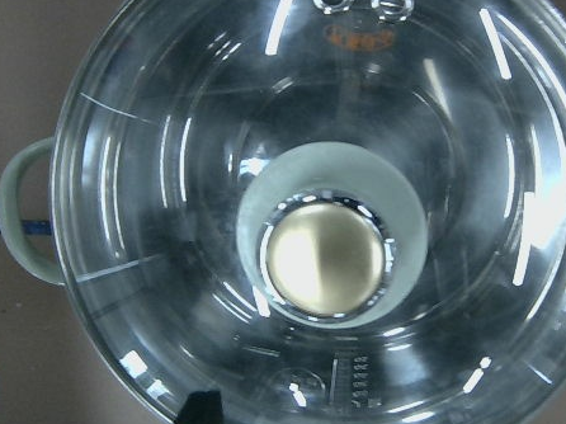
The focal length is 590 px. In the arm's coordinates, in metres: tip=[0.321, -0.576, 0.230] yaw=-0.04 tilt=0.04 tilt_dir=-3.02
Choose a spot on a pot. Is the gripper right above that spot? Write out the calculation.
Pot: pixel (342, 193)
Spot straight below the gripper: (385, 235)
Gap right in the picture ≈ -0.015 m
Gap up in the picture ≈ 0.052 m
Picture right, in the arm's axes = (cos(yaw), sin(yaw)) = (cos(-0.04), sin(-0.04)) = (0.999, -0.040)
Picture up, in the arm's axes = (-sin(yaw), cos(yaw)) = (0.040, 0.999)
Move = gap right × picture right + gap up × picture up = -0.015 × (0.999, -0.040) + 0.052 × (0.040, 0.999) = (-0.013, 0.053) m
Target = tip + move = (0.321, -0.576) + (-0.013, 0.053) = (0.308, -0.523) m
Length of the move = √((-0.013)² + 0.053²) = 0.055 m
Lined up (within 0.02 m)? 0.055 ≥ 0.02, so no
